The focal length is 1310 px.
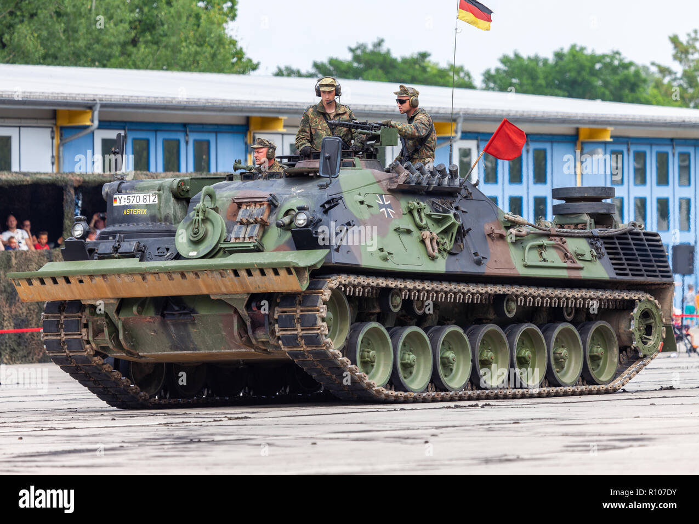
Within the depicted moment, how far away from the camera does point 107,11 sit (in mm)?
61483

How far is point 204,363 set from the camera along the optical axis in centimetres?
1879

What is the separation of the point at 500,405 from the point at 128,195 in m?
5.57

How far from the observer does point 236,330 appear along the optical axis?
15990 millimetres

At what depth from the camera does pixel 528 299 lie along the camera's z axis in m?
19.1

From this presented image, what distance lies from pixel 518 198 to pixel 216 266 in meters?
26.1

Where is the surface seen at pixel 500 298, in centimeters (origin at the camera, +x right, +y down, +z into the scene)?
(219, 54, 1903)

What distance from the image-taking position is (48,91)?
32489mm

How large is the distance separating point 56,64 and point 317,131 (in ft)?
137

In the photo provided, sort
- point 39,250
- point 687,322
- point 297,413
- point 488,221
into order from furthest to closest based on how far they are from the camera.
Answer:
point 687,322, point 39,250, point 488,221, point 297,413

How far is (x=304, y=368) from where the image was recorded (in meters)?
15.8

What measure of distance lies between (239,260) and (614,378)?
8.20 metres

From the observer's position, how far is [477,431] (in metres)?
12.6

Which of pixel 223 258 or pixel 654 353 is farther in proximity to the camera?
pixel 654 353

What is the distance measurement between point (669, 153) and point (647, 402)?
27421 millimetres

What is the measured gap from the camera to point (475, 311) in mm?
19253

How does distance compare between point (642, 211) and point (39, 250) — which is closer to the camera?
point (39, 250)

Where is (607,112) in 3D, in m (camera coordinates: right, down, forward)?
(8.14, -4.72, 41.29)

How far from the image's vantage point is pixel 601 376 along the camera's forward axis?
2090 cm

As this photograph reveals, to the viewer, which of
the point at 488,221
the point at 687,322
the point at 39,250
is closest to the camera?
the point at 488,221

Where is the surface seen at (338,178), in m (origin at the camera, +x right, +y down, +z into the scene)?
(-0.14, -1.06, 16.66)

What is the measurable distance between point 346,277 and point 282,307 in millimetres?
861
